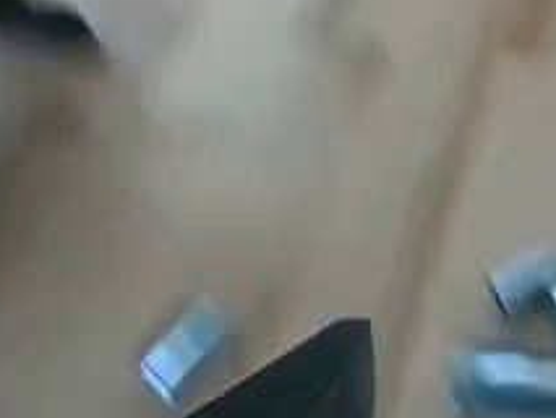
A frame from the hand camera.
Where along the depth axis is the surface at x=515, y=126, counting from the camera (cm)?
28.4 cm
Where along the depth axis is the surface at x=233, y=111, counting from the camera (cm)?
32.8 cm
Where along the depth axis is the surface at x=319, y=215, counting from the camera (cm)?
28.3 cm
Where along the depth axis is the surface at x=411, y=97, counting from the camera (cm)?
30.7 cm
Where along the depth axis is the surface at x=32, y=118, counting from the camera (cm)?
35.6 cm
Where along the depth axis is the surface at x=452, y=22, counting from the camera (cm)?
32.8 cm
